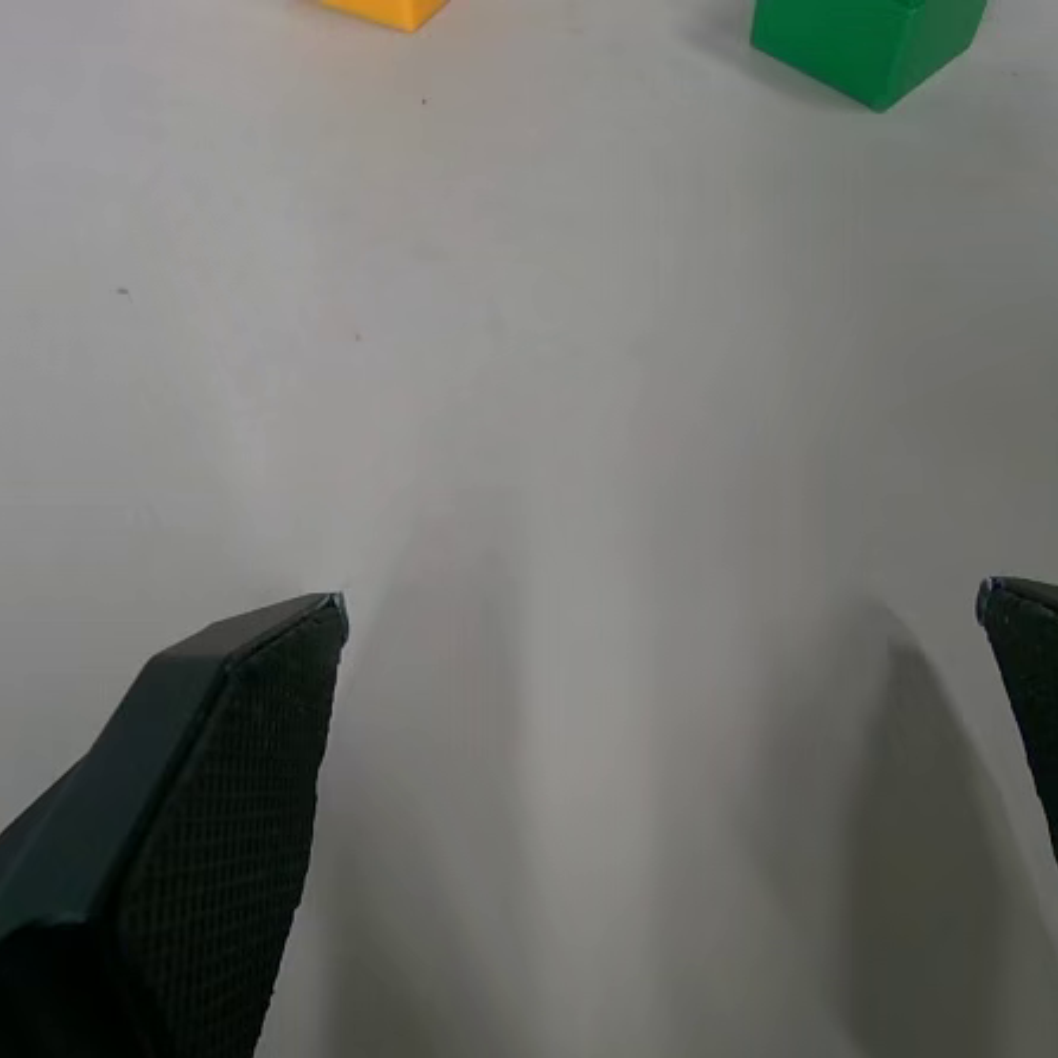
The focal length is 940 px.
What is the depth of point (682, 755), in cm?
10.5
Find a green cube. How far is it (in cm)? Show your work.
Position in the image: (869, 36)
Endpoints: (769, 55), (959, 55)
Span in the image = 959 - 769 = 190 px
Real span ≈ 3.5 cm
Depth = focal length × real span / span in the image = 940 × 3.5 / 190 = 17.3 cm
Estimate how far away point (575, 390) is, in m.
0.13
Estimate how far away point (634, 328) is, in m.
0.14
